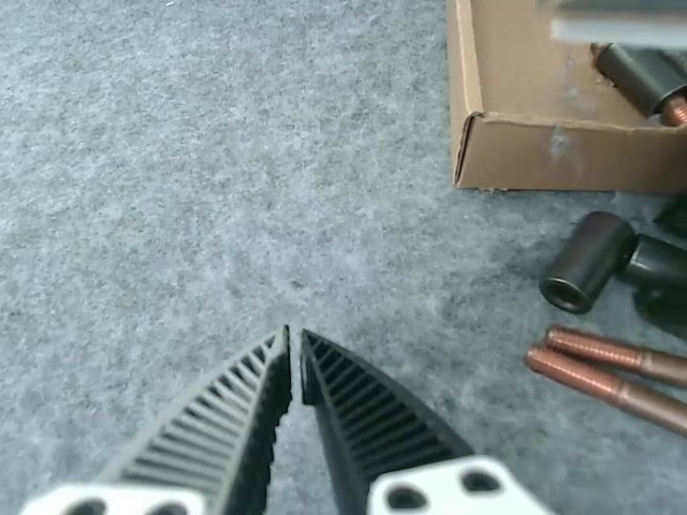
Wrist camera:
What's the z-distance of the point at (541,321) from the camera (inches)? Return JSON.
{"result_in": 6.4}
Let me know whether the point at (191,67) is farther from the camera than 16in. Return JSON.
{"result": false}
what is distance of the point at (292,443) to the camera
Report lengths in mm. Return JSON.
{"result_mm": 156}
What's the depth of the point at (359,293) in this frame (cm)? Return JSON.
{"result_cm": 17.4}
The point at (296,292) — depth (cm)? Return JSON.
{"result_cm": 17.7}
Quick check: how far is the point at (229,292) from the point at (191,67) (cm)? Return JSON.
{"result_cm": 11.9}
